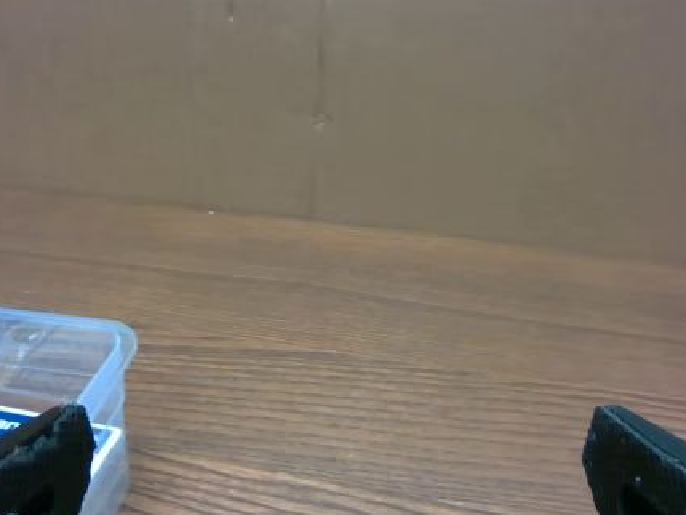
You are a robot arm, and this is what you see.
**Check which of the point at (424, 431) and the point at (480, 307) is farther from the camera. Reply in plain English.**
From the camera's viewpoint, the farther of the point at (424, 431) and the point at (480, 307) is the point at (480, 307).

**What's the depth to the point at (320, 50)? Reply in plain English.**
The point at (320, 50) lies at roughly 55.0 cm from the camera.

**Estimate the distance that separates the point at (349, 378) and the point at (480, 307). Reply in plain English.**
The distance of the point at (349, 378) from the point at (480, 307) is about 16.4 cm.

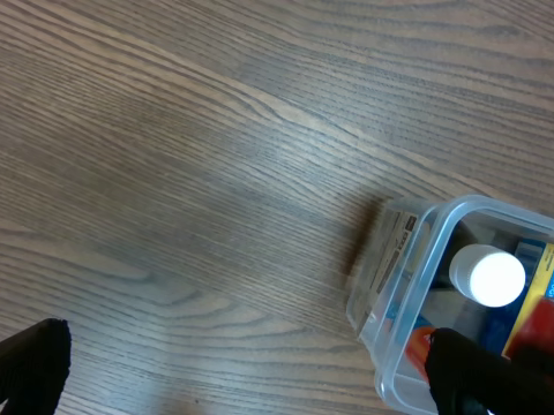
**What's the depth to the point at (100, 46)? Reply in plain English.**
The point at (100, 46) lies at roughly 25.9 cm from the camera.

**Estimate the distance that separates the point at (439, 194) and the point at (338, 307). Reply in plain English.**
The distance of the point at (439, 194) from the point at (338, 307) is about 12.3 cm.

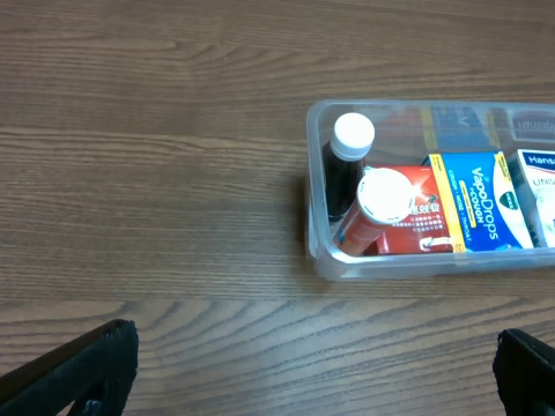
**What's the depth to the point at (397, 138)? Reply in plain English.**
The point at (397, 138) lies at roughly 33.5 cm from the camera.

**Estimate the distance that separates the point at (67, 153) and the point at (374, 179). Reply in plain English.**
The distance of the point at (67, 153) from the point at (374, 179) is about 29.2 cm.

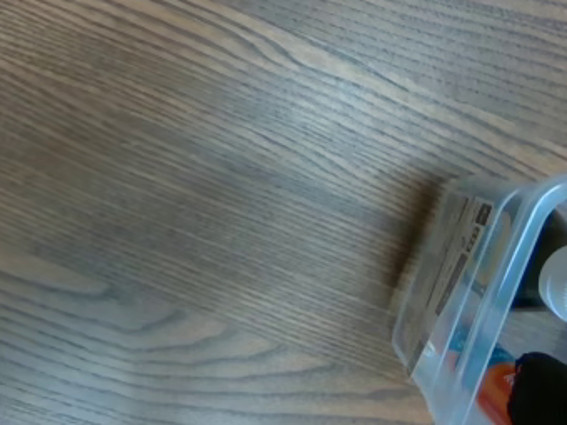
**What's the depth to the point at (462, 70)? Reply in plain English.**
The point at (462, 70) lies at roughly 29.7 cm from the camera.

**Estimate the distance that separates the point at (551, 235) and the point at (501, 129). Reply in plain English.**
The distance of the point at (551, 235) from the point at (501, 129) is about 9.8 cm.

